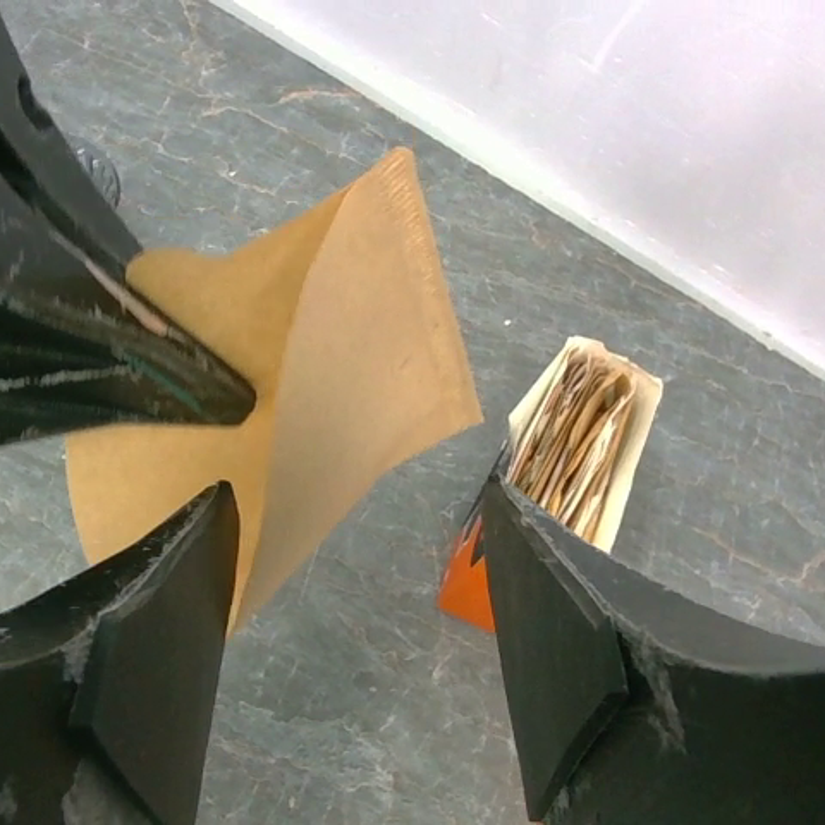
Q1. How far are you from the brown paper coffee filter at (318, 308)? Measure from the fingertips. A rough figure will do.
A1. 4 centimetres

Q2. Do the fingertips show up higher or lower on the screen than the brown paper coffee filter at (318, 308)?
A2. lower

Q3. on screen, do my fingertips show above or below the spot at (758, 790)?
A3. above

